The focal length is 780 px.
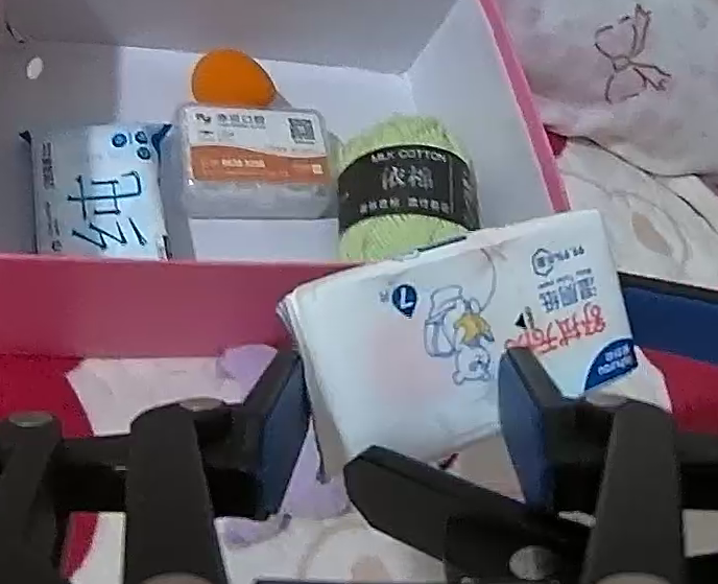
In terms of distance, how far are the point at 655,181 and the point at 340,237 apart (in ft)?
1.028

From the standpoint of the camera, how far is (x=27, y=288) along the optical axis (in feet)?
0.951

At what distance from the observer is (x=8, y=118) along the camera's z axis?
15.81 inches

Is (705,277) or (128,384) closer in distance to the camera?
(128,384)

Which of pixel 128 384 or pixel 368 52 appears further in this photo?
pixel 368 52

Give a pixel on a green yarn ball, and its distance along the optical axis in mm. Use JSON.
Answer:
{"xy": [409, 196], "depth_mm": 399}

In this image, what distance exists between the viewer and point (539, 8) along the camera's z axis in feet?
1.653

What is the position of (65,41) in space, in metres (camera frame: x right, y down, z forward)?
(-0.183, -0.149, 0.438)

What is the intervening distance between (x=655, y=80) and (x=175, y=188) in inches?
13.99

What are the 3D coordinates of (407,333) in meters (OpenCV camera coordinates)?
(0.010, 0.009, 0.161)

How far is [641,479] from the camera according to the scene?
0.270 ft

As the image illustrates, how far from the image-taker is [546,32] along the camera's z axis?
511 millimetres

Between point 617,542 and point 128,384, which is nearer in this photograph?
point 617,542

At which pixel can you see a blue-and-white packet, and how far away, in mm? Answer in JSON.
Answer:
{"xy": [98, 204], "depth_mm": 380}

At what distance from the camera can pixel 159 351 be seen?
0.376 m

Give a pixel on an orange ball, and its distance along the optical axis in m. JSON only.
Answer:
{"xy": [232, 78], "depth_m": 0.434}

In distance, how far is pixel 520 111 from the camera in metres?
0.422

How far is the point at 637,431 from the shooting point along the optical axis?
3.71 inches

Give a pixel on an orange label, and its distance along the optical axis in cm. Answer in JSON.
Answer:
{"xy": [255, 170], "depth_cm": 41.7}

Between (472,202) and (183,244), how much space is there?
160 millimetres

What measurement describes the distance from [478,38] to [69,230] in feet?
0.873
